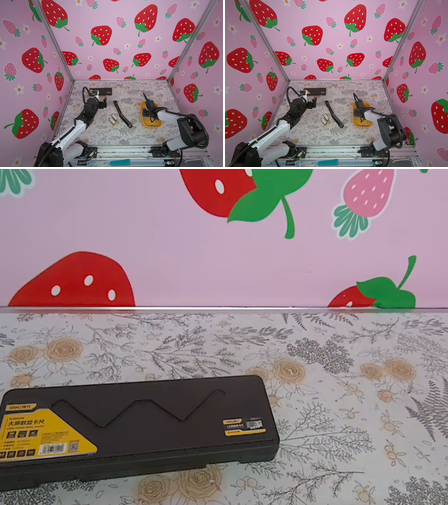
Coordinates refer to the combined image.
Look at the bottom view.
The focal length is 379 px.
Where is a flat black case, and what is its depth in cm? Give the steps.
Pixel: (133, 427)
Edge pixels: (122, 382), (133, 475)
Apparent size = √((133 - 122)² + (475 - 382)²) = 94 px
Real size ≈ 8.9 cm
Distance from the camera = focal length · real size / apparent size = 379 · 8.9 / 94 = 35.9 cm
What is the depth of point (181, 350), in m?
0.46
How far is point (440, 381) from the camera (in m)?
0.48
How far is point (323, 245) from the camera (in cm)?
52.5
